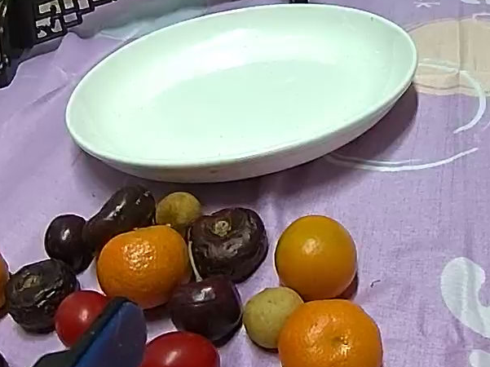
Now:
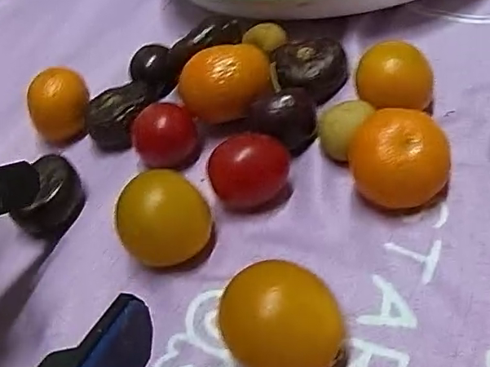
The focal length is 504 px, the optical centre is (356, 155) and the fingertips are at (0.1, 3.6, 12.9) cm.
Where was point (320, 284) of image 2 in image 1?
out of view
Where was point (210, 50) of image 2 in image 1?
[126, 236]
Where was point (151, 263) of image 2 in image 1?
out of view
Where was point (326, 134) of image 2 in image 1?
[252, 325]
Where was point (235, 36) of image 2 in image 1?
[148, 211]
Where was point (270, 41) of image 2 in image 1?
[184, 213]
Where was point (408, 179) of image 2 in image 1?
out of view
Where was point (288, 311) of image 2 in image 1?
out of view
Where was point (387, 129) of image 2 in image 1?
[316, 328]
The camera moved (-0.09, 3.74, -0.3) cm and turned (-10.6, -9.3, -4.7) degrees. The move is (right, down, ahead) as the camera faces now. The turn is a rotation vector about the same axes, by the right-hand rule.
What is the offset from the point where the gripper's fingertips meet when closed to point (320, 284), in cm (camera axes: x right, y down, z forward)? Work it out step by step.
Match in image 1: out of view, so can't triangulate
Depth ≈ 14.1 cm
Right of the camera = (x − centre x) × depth ÷ focal length = (320 − 356) × 14.1 ÷ 504 = -1.0 cm
Down from the camera = (y − centre y) × depth ÷ focal length = (284 − 155) × 14.1 ÷ 504 = 3.6 cm
From the fingertips = (right, down, depth) − fingertips = (-1.0, 3.6, 14.1) − (0.1, 3.6, 12.9) = (-1.1, 0.0, 1.2) cm
If I closed now, would that point be between the fingertips? maybe
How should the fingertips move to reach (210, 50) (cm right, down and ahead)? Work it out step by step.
Match in image 1: (126, 236)
Lens distortion: too large to triangulate
Depth ≈ 22.3 cm
Right of the camera ≈ -6.8 cm
Down from the camera ≈ -4.9 cm
From the fingertips = (right, down, depth) − fingertips = (-6.8, -4.9, 22.3) − (0.1, 3.6, 12.9) = (-6.9, -8.5, 9.4) cm
If I closed now, would that point be between the fingertips? no
